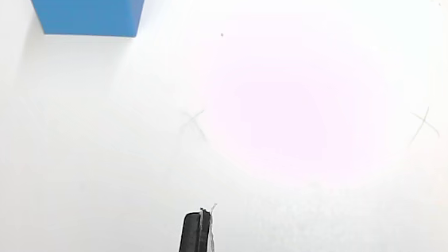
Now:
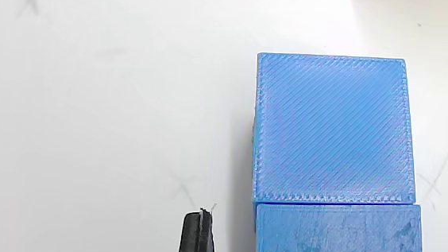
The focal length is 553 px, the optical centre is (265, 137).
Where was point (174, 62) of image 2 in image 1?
out of view
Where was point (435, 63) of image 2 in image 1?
out of view
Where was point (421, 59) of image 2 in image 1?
out of view
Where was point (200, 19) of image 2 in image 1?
out of view
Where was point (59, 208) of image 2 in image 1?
out of view
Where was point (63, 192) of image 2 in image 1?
out of view
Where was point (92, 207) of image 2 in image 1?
out of view
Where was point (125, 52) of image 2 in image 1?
out of view
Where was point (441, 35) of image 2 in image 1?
out of view
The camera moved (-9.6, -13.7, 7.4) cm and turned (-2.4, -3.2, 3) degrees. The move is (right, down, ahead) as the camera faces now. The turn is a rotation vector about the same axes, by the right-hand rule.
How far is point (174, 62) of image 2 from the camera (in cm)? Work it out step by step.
Match in image 1: out of view, so can't triangulate
Estimated depth ≈ 23.6 cm
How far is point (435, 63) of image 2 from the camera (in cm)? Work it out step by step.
Match in image 1: out of view, so can't triangulate
Estimated depth ≈ 24.0 cm
